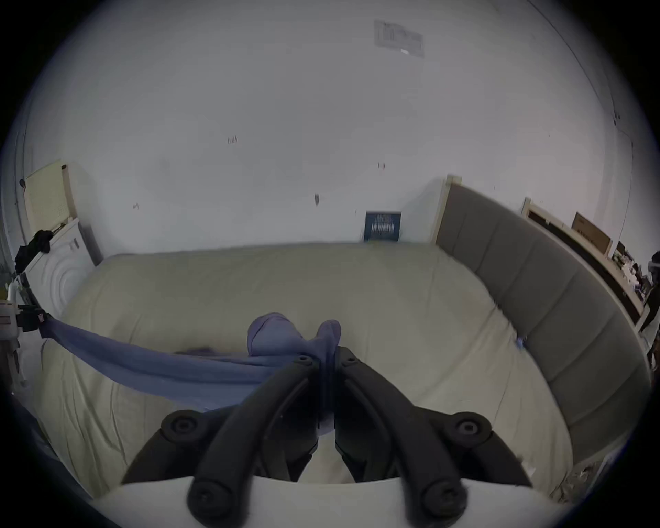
does the point at 293,252 sit closer to the lens than the point at 440,290 does
no
Let me know the depth of the point at 235,171.
approximately 681 mm
need distance the point at 440,290 to the point at 359,322
approximately 296 mm
Please report the distance between the lens and the point at 188,119.
approximately 511 mm
How far is the point at 188,119 to the point at 384,276?
approximately 1005 mm
